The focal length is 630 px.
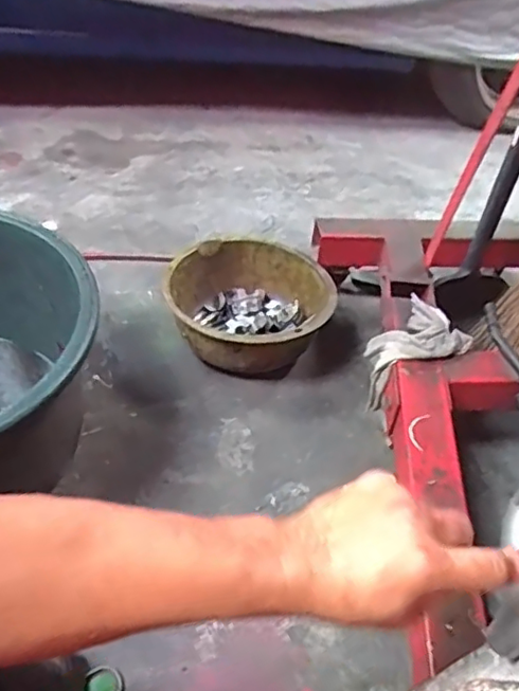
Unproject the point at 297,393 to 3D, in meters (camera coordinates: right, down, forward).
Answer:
(0.070, 0.089, 1.159)

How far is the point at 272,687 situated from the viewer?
772 mm

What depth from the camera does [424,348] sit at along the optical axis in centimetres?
99.2

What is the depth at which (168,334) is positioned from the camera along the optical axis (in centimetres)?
130.6

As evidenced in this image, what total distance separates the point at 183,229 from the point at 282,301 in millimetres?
398

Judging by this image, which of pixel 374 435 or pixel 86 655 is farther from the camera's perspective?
pixel 374 435

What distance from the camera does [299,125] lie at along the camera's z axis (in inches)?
82.66

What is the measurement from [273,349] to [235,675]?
0.55m

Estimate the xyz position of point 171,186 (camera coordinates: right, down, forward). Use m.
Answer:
(-0.231, -0.411, 1.722)

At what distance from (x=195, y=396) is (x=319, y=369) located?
262 millimetres

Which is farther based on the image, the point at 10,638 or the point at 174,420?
the point at 174,420

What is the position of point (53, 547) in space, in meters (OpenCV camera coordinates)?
(-0.100, 0.098, 0.298)

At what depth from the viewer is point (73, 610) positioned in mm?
297

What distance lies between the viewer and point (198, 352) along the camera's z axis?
1186 mm

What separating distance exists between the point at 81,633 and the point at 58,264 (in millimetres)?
853

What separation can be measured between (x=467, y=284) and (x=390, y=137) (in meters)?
0.99

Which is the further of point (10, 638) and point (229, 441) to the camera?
point (229, 441)

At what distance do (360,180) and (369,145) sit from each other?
0.24 meters

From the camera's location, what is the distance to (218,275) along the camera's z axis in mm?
1332

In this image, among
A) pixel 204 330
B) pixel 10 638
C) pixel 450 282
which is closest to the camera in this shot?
pixel 10 638

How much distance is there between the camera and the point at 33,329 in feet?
3.93

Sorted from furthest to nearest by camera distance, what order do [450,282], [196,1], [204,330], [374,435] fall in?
[196,1] → [450,282] → [204,330] → [374,435]

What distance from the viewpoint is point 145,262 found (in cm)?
149.1
